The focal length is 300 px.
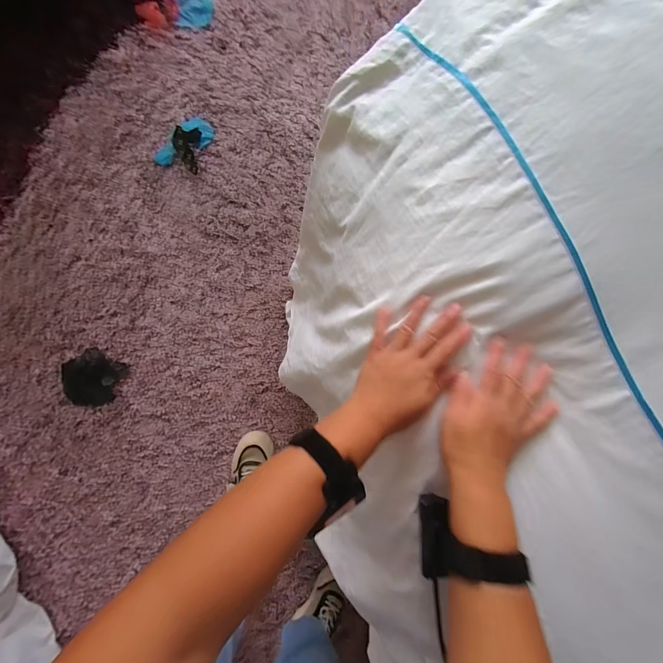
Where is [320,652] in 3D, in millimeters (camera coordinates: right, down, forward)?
(-20, 575, 543)

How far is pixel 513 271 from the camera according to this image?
12.47 inches

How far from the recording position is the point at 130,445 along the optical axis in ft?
2.489

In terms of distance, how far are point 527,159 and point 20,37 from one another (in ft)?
4.058

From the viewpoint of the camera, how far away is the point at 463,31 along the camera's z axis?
1.186 ft

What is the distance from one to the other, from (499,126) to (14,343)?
106.3 cm

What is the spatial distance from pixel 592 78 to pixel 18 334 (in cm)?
115.3

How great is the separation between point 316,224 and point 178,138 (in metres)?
0.511

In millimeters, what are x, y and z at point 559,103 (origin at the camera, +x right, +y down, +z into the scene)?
(244, -243, 325)

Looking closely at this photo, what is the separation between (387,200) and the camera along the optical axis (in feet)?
1.260

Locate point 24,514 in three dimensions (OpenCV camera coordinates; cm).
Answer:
(-71.5, 42.6, 70.8)

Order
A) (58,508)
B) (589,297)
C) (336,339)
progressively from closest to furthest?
1. (589,297)
2. (336,339)
3. (58,508)

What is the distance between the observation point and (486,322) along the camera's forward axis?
324 millimetres

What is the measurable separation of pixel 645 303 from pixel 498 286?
0.168 meters

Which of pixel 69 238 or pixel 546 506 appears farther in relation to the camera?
pixel 69 238

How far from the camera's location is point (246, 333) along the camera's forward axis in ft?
2.642

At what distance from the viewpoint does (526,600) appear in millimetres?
233

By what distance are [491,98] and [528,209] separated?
0.442ft

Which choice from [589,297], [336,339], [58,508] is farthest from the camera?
[58,508]

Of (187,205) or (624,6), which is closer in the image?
(624,6)

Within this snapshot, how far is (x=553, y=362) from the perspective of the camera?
326 mm

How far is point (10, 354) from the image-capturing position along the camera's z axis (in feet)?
2.404

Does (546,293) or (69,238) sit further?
(69,238)
